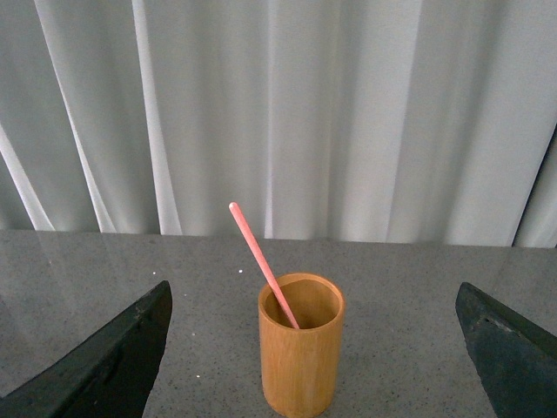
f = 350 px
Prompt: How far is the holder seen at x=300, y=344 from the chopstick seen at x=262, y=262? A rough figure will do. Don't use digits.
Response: Eight centimetres

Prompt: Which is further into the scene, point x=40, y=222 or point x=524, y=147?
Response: Point x=40, y=222

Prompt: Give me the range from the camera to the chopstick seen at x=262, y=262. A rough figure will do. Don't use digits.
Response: Thirty-three centimetres

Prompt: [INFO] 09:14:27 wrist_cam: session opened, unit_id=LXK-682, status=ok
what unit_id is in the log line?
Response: LXK-682

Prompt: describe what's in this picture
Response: A tan cup with a thin pink stick leaning in it stands on a grey surface in front of a pale curtain, with dark gripper fingers at both sides.

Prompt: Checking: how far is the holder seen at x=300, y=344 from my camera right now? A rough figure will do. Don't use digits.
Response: Thirty centimetres

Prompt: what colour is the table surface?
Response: The table surface is dark grey.

